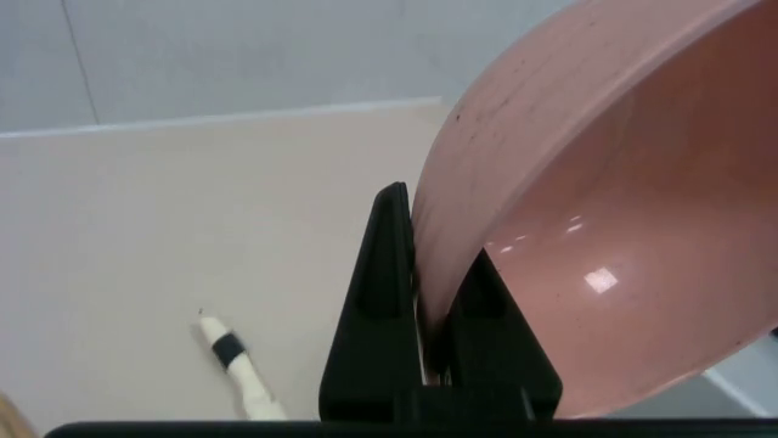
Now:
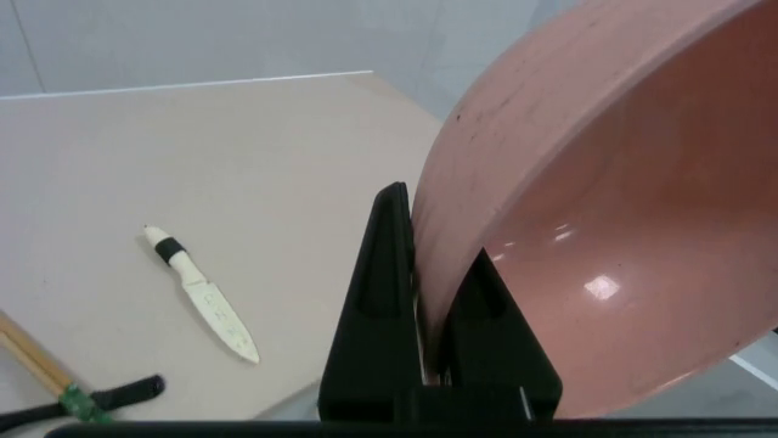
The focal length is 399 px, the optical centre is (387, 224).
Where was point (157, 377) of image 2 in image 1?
out of view
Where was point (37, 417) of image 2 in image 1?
out of view
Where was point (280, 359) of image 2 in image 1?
out of view
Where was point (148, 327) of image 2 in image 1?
out of view
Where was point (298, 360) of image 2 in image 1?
out of view
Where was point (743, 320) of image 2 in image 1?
moved
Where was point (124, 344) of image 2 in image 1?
out of view
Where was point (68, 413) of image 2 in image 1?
out of view
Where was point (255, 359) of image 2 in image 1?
out of view
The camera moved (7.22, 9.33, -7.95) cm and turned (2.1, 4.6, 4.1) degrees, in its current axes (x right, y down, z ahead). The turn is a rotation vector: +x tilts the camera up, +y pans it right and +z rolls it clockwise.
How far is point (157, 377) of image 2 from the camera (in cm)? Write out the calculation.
Match in image 1: out of view, so can't triangulate
Depth by eye ≈ 31.8 cm
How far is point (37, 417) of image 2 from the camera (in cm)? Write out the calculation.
Match in image 1: out of view, so can't triangulate
Depth by eye ≈ 28.4 cm
